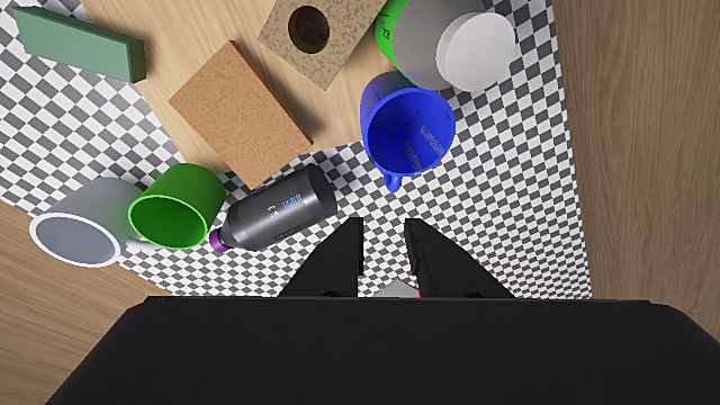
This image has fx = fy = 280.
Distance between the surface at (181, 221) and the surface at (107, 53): 0.176 metres
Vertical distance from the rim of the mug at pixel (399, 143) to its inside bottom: 0.086 metres
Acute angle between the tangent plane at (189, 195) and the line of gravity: 0°
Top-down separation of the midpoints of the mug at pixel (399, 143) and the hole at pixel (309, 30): 0.100 metres
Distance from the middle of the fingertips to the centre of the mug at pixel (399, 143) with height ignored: 0.039 metres
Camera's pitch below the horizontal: 54°
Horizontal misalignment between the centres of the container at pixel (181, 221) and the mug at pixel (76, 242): 0.092 metres
